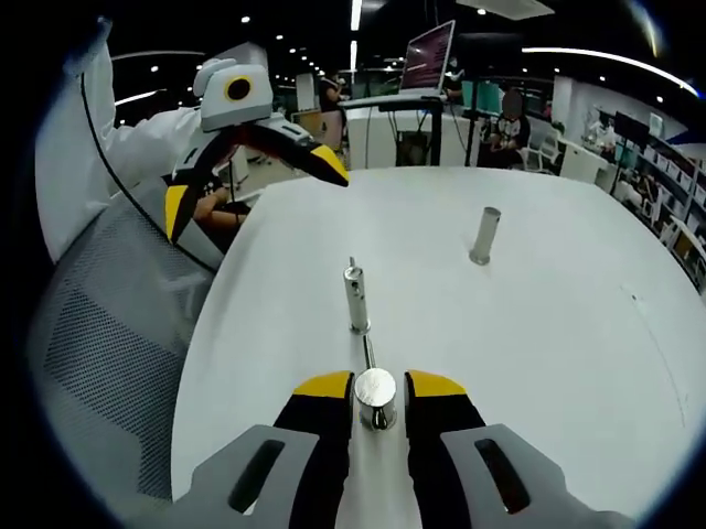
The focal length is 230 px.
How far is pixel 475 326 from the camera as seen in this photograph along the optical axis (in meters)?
0.189

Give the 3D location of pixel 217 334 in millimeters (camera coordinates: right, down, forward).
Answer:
(-150, 64, 195)

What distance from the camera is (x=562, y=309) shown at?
0.189 metres

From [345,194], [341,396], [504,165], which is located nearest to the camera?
[341,396]

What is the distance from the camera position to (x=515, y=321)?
0.616 ft

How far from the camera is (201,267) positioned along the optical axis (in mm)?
259

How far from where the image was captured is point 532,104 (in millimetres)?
2946

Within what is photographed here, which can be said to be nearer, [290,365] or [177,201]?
[177,201]

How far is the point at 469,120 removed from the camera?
149.2 centimetres

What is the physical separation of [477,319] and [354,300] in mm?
116

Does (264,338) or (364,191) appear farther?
(364,191)

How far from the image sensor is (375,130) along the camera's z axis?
1.677 m

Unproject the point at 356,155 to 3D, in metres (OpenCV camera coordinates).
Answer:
(-0.089, -0.997, 1.869)

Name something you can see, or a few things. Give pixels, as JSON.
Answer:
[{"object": "grey mesh chair", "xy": [121, 297]}, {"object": "cotter pin", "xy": [371, 353]}]

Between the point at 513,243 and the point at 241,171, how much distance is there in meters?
3.515

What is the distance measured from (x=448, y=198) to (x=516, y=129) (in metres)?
1.995

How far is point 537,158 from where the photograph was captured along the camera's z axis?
5.335ft

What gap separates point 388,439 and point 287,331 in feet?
0.415
